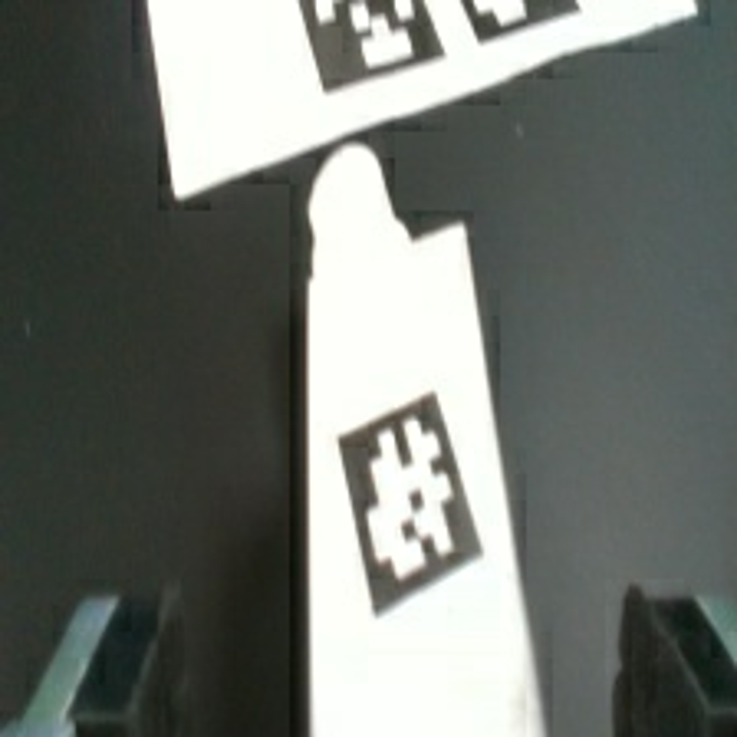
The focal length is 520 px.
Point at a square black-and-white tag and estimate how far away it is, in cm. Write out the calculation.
Pixel: (412, 518)
Opposite edges: (355, 518), (463, 488)
Size in the image = √((463 - 355)² + (518 - 488)²) = 112 px
True size ≈ 1.9 cm
Depth = focal length · true size / size in the image = 520 · 1.9 / 112 = 8.8 cm
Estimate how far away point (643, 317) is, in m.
0.154
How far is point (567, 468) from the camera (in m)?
0.134
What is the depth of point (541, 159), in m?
0.176
